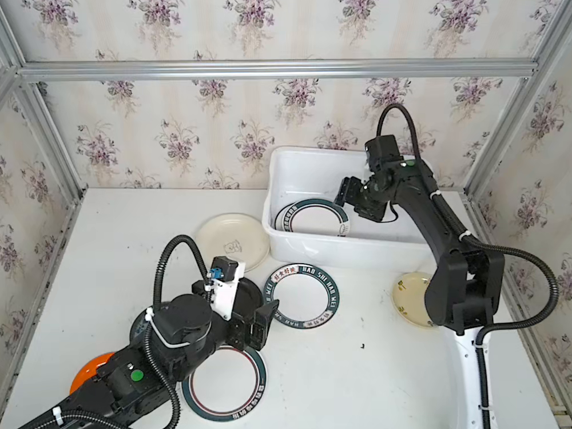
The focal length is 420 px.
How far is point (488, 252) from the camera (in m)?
0.62
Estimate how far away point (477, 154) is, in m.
1.21
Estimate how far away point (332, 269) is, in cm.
105.6
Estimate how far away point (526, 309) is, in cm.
104.7
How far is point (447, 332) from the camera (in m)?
0.66
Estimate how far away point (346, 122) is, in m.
1.15
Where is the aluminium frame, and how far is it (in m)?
(531, 68), 0.988 m
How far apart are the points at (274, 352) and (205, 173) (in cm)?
57.8
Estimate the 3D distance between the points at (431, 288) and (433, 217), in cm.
11.6
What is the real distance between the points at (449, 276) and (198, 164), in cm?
80.6
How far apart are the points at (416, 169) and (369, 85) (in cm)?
40.1
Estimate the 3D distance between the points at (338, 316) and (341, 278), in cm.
10.6
